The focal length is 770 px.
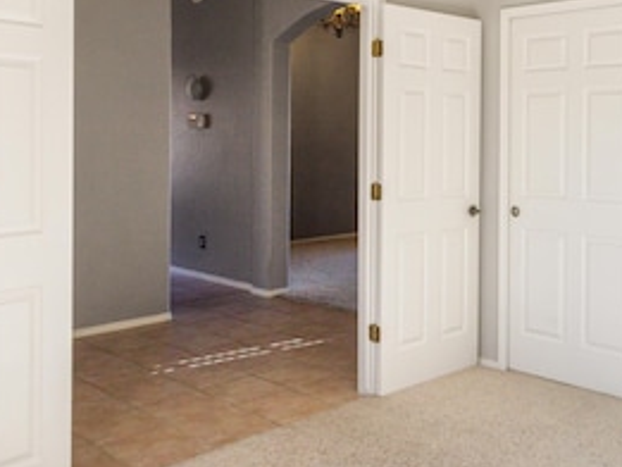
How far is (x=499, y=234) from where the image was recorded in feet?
15.0

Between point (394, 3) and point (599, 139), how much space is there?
54.9 inches

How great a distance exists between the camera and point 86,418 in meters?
4.28

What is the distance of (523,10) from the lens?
4277mm

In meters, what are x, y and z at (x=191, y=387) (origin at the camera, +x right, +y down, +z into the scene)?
(-0.63, 0.85, 4.70)

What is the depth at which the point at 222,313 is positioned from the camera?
662 centimetres

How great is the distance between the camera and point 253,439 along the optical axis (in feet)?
12.7

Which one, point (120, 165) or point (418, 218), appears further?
point (120, 165)

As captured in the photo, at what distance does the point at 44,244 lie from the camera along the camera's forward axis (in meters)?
3.05

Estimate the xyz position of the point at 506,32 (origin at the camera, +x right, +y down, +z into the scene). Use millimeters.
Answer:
(1170, -1209, 4392)

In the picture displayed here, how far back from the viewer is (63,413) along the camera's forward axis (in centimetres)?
318

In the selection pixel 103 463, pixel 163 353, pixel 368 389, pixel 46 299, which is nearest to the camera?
pixel 46 299

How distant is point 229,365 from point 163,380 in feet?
1.37

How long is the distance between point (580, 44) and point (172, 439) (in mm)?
2913

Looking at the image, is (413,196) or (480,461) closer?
(480,461)

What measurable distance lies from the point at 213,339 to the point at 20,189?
9.78ft

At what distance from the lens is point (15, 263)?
298cm

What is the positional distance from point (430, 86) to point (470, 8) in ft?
2.27

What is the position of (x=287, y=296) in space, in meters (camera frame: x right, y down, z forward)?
(-0.17, 0.55, 7.21)

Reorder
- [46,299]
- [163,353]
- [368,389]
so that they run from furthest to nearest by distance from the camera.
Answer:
[163,353]
[368,389]
[46,299]

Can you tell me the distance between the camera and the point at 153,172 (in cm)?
627

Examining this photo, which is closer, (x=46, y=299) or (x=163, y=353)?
(x=46, y=299)

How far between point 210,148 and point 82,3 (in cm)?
236
